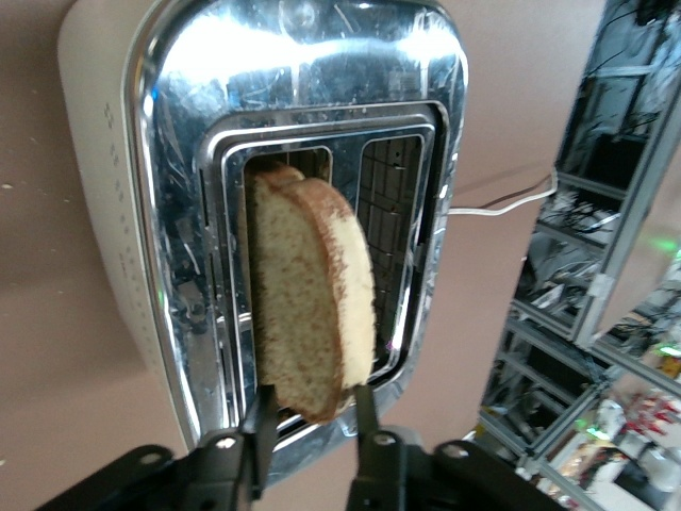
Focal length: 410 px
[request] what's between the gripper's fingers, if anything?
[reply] the end of a bread slice
[request] the depth at the cream toaster at (298, 64)? Measure in mm. No need to be exact. Return JSON.
[reply] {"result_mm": 130}
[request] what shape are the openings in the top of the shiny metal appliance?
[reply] long rectangular slots
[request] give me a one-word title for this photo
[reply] toast
